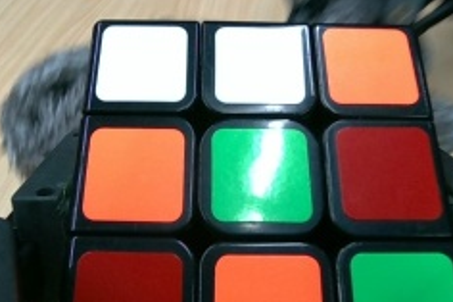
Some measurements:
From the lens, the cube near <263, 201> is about 7.2 cm away.
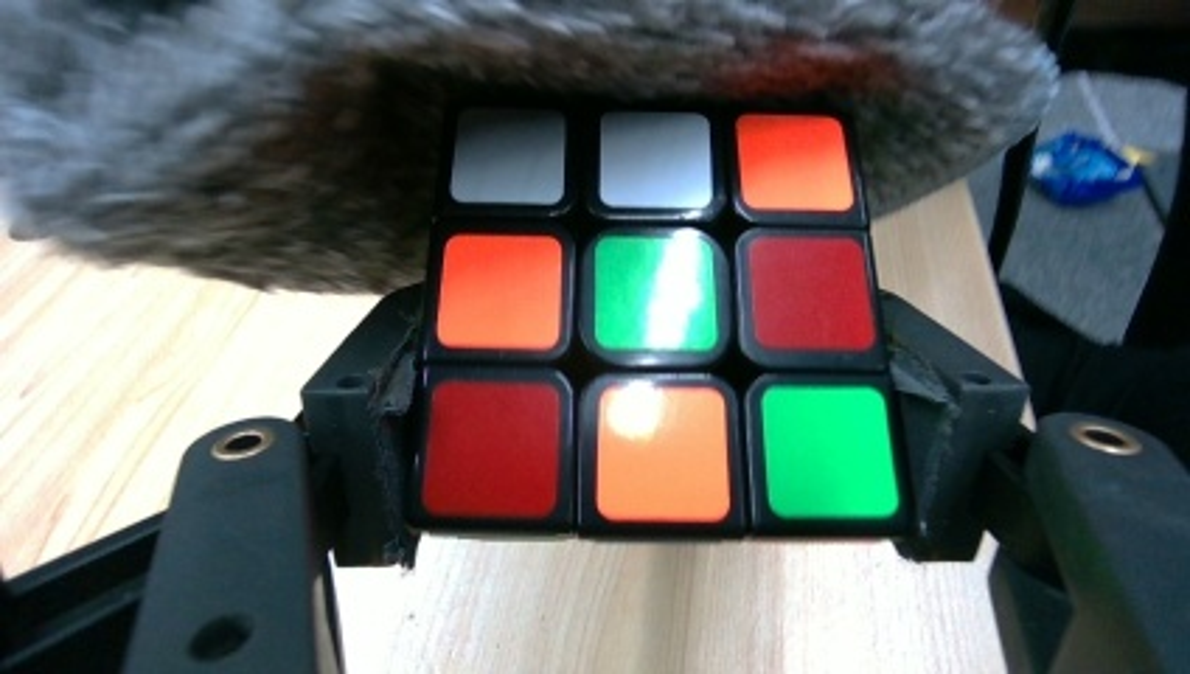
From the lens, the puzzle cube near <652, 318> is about 8.3 cm away.
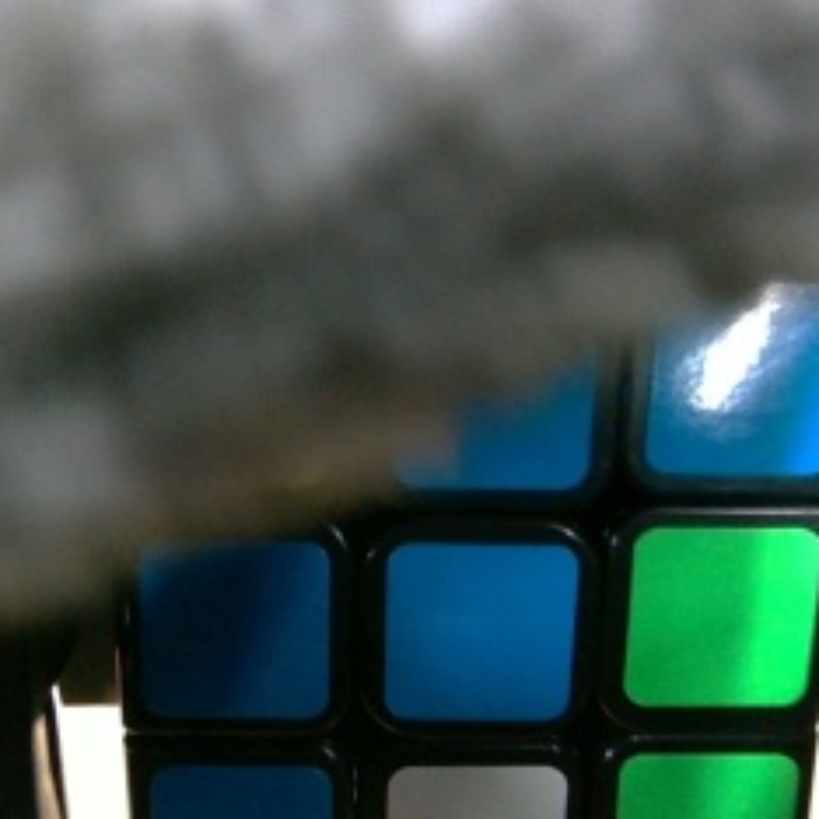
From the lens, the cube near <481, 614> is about 6.8 cm away.
